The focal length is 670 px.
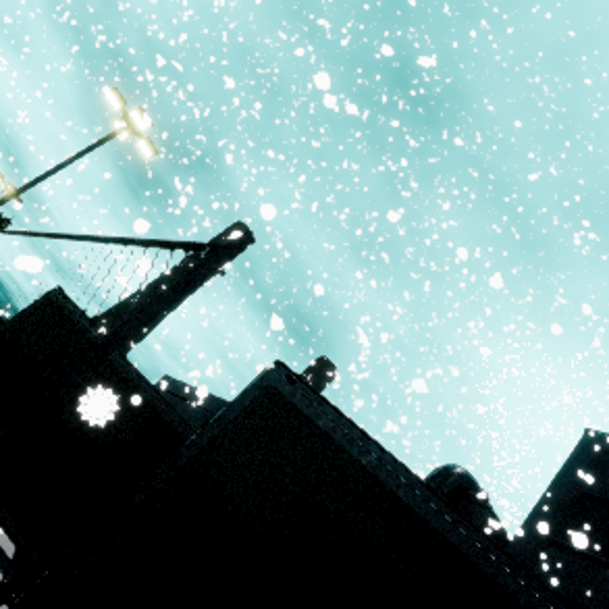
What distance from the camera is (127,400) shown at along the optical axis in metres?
11.2

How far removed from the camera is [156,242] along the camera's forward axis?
3004 mm

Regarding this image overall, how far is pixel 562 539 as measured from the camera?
20857 millimetres

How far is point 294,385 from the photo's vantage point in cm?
614

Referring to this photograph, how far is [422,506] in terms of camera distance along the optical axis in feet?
17.9

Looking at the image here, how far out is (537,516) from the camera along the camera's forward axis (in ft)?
70.7

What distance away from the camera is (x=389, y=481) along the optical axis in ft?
18.3

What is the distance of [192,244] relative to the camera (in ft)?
8.83
